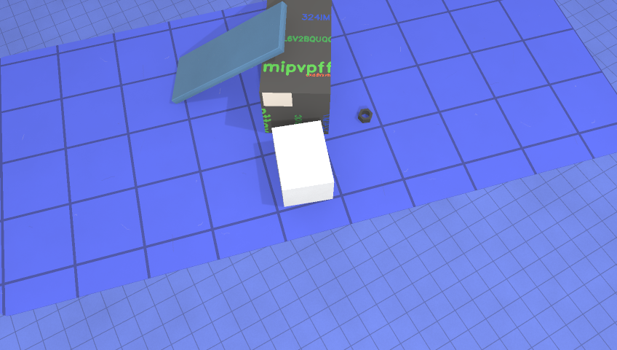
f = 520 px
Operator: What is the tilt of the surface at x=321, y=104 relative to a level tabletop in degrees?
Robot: 90
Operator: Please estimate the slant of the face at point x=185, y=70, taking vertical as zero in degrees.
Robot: 54
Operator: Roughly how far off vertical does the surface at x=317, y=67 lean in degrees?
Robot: 90
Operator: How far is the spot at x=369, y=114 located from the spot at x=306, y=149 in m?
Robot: 0.068
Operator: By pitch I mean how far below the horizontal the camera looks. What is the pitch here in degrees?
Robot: 63
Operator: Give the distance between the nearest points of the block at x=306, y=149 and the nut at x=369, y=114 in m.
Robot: 0.035
